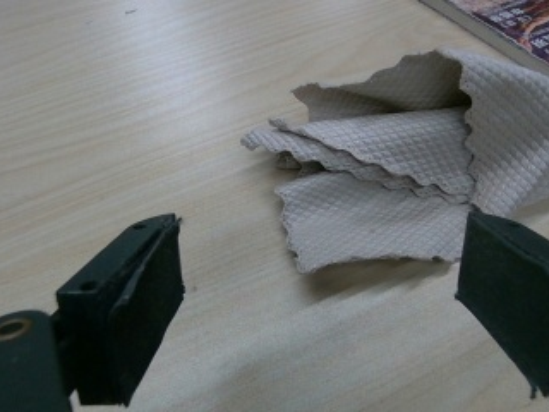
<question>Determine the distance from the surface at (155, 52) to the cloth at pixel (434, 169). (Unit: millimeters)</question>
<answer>199mm</answer>
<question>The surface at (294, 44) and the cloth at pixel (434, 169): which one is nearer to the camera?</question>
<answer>The cloth at pixel (434, 169)</answer>
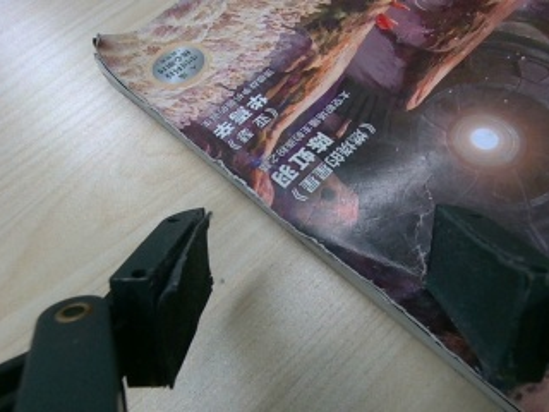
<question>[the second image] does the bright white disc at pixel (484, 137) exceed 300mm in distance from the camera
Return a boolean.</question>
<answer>False</answer>
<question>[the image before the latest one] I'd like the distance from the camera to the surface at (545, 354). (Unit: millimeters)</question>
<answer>66mm</answer>
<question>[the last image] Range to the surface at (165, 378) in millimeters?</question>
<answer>70mm</answer>
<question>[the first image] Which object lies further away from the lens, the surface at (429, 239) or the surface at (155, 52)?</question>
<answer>The surface at (155, 52)</answer>
